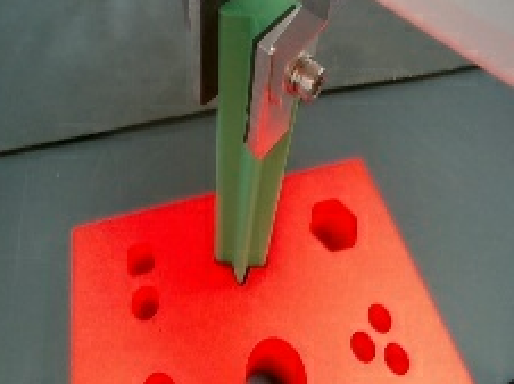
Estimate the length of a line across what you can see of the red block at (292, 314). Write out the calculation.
Real size ≈ 23.6 cm
Edges: (71, 314), (437, 314)
Apparent size = 437 − 71 = 366 px
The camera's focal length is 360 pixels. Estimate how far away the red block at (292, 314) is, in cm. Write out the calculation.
Depth = focal length × real size / apparent size = 360 × 23.6 / 366 = 23.2 cm
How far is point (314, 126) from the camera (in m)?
0.383
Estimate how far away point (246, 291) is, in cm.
23.6
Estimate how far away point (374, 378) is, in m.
0.210
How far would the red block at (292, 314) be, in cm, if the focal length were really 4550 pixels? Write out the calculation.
Depth = focal length × real size / apparent size = 4550 × 23.6 / 366 = 293.4 cm
